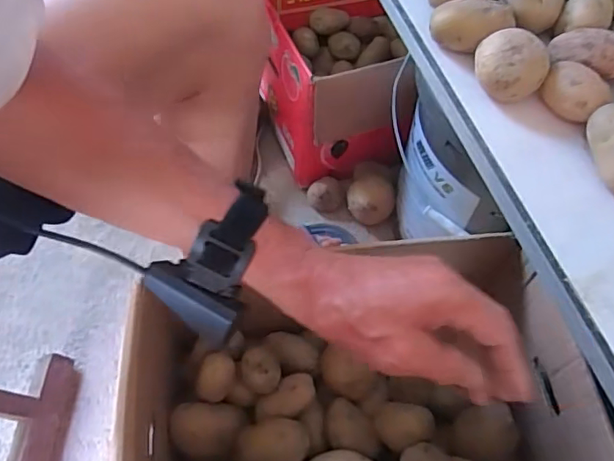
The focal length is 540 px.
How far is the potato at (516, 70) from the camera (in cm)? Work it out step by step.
Endpoints: (511, 27), (511, 104)
Actual size ≈ 6.5 cm
Size in the image = 104 − 27 = 77 px
Distance from the camera = focal length × actual size / size in the image = 540 × 6.5 / 77 = 45.6 cm
